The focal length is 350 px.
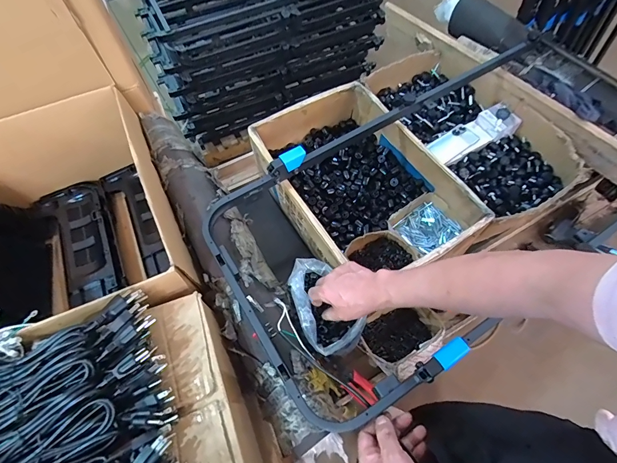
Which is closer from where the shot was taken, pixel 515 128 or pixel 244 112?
pixel 515 128

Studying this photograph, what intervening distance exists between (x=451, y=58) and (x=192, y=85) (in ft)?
3.431

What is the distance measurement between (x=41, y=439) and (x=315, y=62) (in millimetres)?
2118

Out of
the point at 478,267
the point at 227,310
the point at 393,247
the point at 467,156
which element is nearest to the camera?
the point at 478,267

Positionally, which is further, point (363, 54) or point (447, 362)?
point (363, 54)

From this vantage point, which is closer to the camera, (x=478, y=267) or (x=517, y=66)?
(x=478, y=267)

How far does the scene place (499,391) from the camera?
4.116 feet

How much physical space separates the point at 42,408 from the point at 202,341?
229 millimetres

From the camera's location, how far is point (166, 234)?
64.6 cm

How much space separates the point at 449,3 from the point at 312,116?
2.320 feet

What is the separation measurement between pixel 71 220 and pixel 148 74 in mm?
1743

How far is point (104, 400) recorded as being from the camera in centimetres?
50.3

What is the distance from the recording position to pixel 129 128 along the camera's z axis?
79.1 centimetres

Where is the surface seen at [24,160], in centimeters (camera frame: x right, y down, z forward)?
(-73.6, -18.5, 91.1)

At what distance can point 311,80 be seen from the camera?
2139 mm

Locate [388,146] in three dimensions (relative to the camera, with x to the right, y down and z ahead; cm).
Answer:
(22.1, -23.7, 97.4)

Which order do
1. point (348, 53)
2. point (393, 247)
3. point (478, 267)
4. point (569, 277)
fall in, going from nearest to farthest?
point (569, 277) → point (478, 267) → point (393, 247) → point (348, 53)

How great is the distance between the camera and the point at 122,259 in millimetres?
897

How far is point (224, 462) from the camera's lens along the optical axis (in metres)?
0.493

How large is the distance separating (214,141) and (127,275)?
44.30 inches

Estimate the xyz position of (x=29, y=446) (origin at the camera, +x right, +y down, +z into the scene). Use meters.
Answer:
(-0.379, 0.292, 0.478)

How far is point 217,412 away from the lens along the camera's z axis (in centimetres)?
52.5

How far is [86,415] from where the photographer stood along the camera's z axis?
1.649 ft
